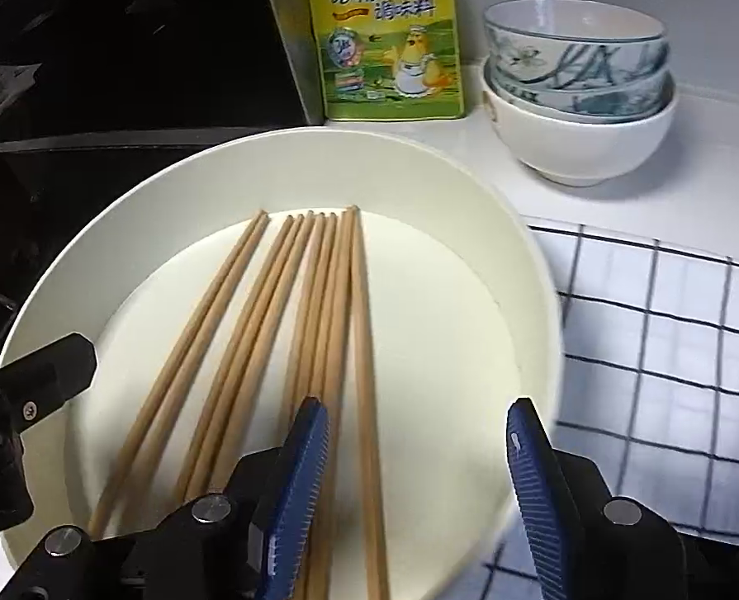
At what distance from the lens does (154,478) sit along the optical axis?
0.762 ft

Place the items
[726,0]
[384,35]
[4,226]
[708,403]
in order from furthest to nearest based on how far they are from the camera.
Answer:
[384,35] > [4,226] > [726,0] > [708,403]

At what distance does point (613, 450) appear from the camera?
0.715ft

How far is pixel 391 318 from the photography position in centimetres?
26.6

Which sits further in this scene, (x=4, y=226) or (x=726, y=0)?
(x=4, y=226)

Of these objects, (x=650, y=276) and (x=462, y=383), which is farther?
(x=650, y=276)

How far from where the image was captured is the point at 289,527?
0.273 ft

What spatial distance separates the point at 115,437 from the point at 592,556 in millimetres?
260

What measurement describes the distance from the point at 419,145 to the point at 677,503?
0.223 meters

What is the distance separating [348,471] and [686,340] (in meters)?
0.193

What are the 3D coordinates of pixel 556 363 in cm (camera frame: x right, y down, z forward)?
(6.5, 2.2, 16.7)

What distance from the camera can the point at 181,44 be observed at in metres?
0.393

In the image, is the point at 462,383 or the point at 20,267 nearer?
the point at 462,383

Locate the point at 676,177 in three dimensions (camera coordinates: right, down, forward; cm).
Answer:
(22.7, -9.2, 32.1)

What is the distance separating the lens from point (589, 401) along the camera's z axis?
23.6 centimetres

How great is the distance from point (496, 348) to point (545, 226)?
96 mm

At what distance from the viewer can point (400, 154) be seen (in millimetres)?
270

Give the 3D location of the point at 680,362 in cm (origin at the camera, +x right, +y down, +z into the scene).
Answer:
(16.6, 3.4, 23.5)

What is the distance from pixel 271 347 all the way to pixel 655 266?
22.1cm

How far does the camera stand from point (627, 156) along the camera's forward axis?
10.86 inches

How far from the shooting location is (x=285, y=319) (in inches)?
10.99

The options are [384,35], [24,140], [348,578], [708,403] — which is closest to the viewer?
[348,578]

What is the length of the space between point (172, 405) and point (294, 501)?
19.1 centimetres
